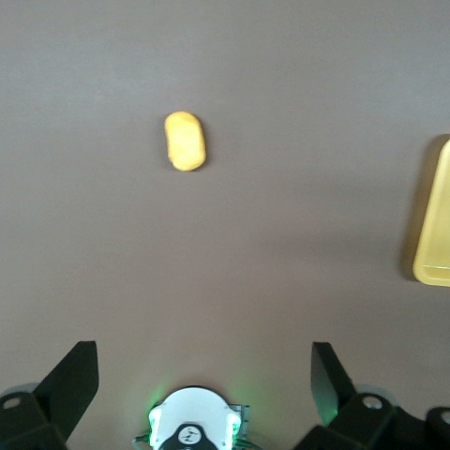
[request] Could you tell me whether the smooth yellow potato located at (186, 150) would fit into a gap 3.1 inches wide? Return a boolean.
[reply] true
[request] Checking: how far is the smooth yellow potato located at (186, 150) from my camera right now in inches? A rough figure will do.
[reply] approx. 22 inches
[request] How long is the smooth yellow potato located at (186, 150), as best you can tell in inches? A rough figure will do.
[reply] approx. 4 inches
